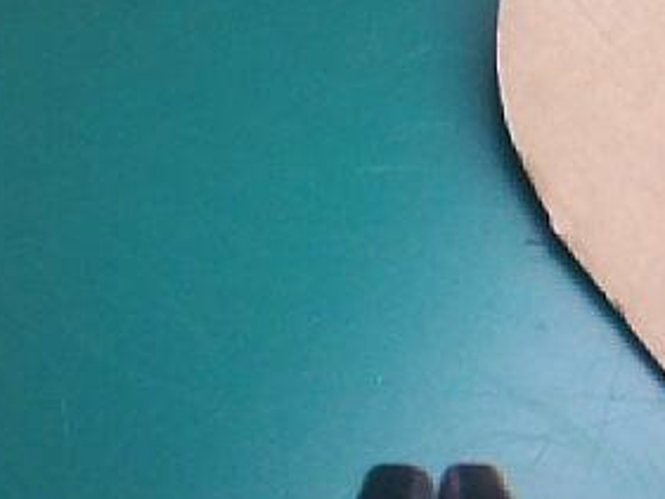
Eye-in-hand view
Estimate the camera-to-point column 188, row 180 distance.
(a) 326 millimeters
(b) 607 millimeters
(a) 326 millimeters
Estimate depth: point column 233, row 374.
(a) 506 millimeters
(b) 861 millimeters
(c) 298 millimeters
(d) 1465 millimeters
(c) 298 millimeters
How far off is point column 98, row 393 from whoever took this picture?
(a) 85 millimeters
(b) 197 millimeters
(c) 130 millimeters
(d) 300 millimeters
(d) 300 millimeters
